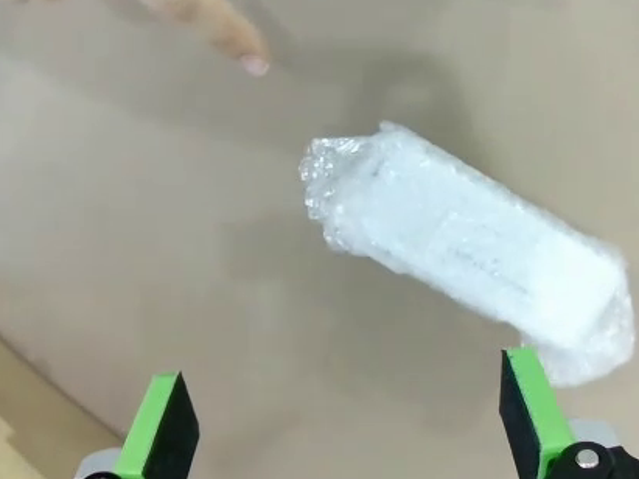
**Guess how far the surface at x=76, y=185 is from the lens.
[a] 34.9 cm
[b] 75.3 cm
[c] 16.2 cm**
[a]

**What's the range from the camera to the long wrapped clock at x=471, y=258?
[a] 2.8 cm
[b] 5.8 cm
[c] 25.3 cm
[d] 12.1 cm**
[c]

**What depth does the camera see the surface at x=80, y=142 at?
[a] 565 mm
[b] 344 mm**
[b]

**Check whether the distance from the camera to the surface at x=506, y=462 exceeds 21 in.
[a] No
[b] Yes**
[a]

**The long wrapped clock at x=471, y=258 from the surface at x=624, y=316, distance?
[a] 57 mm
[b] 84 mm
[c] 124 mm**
[b]

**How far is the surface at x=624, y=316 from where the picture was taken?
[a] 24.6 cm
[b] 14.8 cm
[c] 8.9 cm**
[a]

